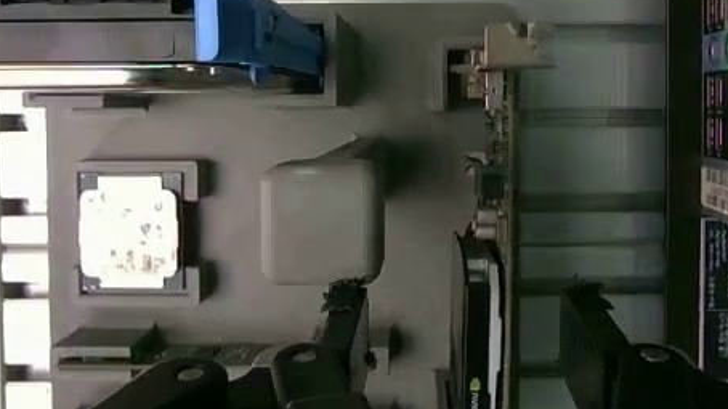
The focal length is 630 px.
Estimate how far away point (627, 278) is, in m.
0.298
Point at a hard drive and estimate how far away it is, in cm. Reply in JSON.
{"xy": [79, 34], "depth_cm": 14.1}
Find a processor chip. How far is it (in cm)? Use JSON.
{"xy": [127, 231], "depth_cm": 27.6}
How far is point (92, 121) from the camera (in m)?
0.290
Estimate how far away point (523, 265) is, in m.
0.299
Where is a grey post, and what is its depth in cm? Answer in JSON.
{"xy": [319, 218], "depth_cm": 15.0}
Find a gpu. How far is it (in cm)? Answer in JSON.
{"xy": [480, 347], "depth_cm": 21.7}
